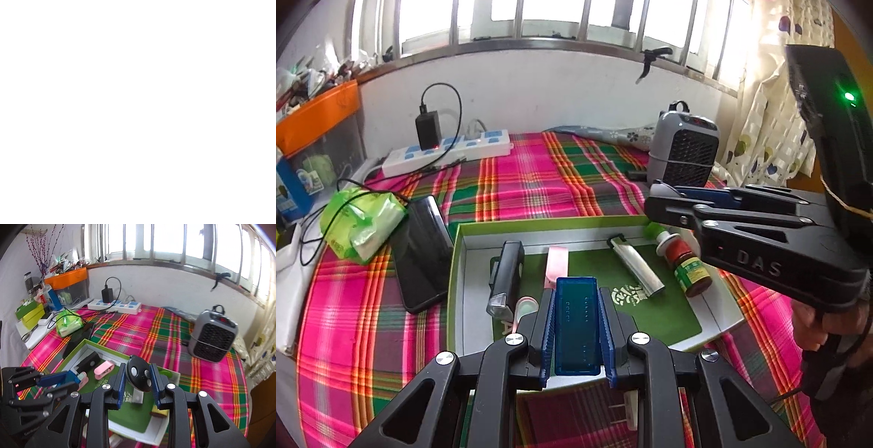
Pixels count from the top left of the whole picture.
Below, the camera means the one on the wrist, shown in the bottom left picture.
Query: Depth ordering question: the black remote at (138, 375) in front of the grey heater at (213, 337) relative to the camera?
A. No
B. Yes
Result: B
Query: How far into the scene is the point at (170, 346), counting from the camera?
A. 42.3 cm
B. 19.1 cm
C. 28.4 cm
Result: C
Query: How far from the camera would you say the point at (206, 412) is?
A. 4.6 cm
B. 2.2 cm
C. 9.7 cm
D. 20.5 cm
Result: A
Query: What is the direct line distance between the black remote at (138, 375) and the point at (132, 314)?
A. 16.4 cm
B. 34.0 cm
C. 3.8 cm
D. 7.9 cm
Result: B
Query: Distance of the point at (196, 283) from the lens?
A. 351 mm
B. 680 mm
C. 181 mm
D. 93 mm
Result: A
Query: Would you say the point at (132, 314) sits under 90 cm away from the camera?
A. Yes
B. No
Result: A
